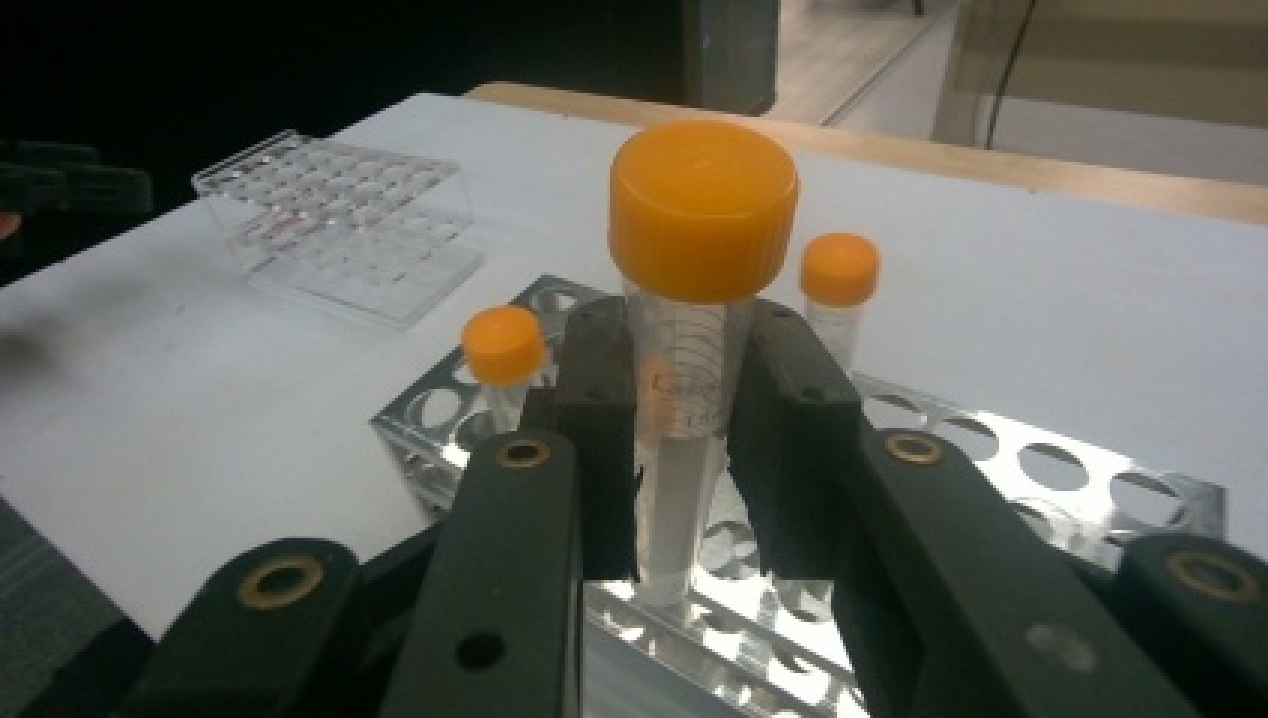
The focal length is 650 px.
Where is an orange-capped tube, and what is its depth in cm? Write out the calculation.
Location: (503, 345)
Edge pixels: (476, 378), (546, 351)
Apparent size = √((546 − 476)² + (378 − 351)²) = 75 px
Actual size ≈ 1.9 cm
Distance from the camera = focal length × actual size / apparent size = 650 × 1.9 / 75 = 16.5 cm
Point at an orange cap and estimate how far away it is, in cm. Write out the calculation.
Location: (707, 186)
Edge pixels: (611, 210), (793, 210)
Apparent size = 793 − 611 = 182 px
Actual size ≈ 1.8 cm
Distance from the camera = focal length × actual size / apparent size = 650 × 1.8 / 182 = 6.4 cm
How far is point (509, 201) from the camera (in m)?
0.501
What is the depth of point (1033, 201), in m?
0.437
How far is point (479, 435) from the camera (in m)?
0.223
